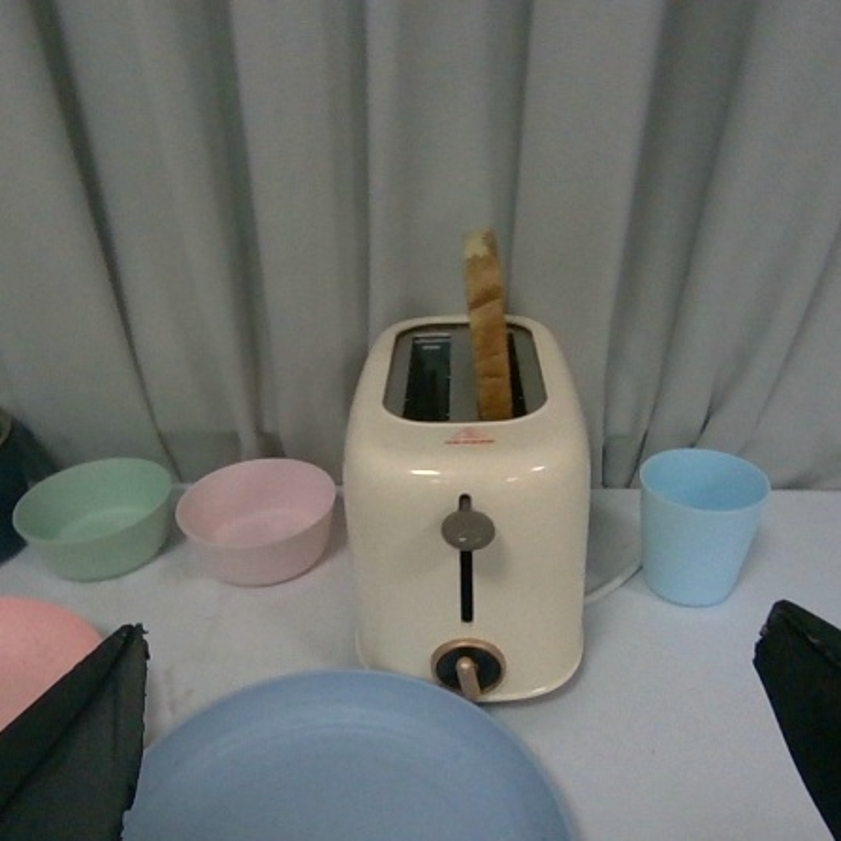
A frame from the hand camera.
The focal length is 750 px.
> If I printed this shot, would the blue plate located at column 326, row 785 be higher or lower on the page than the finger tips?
Lower
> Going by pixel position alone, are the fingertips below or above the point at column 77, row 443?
Below
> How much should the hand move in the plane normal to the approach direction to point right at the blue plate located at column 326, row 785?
2.7 centimetres left, 26.7 centimetres down
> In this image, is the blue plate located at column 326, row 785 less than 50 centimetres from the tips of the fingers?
Yes
